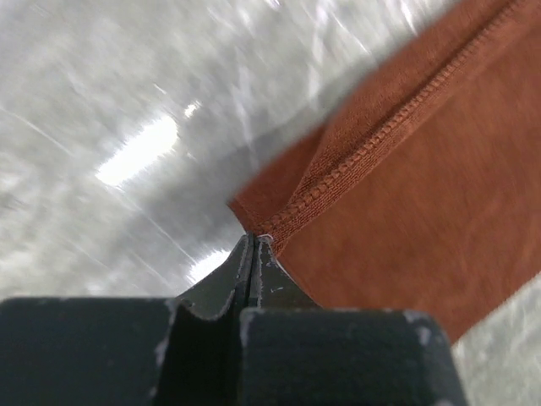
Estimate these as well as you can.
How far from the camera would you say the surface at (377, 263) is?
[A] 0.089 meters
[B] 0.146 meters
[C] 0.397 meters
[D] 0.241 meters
D
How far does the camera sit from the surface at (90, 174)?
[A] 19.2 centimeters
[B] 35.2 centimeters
A
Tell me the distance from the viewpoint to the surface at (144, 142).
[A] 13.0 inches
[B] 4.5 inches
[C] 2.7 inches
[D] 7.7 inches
D
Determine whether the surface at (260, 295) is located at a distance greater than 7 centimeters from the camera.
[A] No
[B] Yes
B
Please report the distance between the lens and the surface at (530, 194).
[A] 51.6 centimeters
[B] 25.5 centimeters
B
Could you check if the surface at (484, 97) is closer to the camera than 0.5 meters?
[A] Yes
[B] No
A
